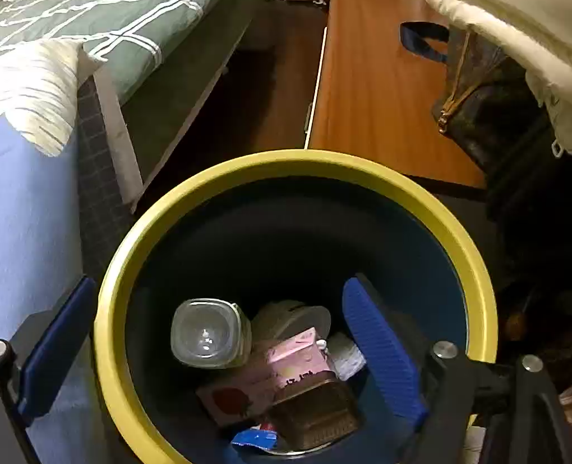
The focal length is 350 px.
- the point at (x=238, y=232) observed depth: 26.3 cm
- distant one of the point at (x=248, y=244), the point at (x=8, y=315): the point at (x=248, y=244)
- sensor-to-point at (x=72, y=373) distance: 12.7 cm
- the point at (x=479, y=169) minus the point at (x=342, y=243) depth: 13.6 cm
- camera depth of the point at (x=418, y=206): 22.6 cm
